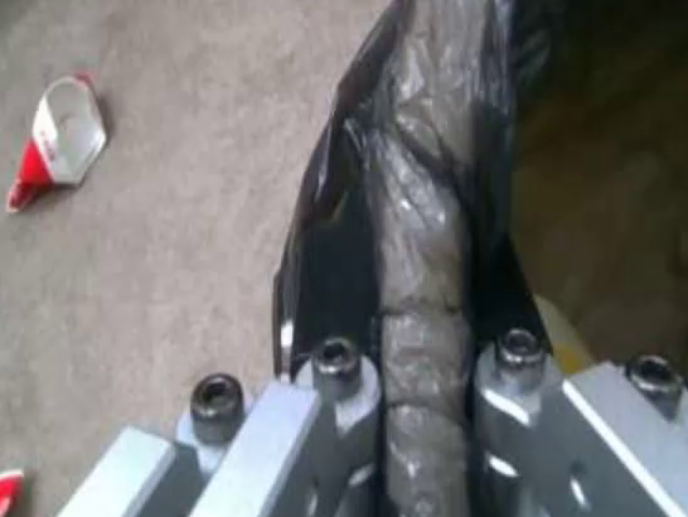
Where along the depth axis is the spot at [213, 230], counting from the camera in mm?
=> 692 mm
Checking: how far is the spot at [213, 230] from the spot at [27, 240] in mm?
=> 227 mm
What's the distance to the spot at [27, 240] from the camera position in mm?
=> 720 mm
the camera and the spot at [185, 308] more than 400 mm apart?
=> yes
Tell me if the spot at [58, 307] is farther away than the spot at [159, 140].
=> no
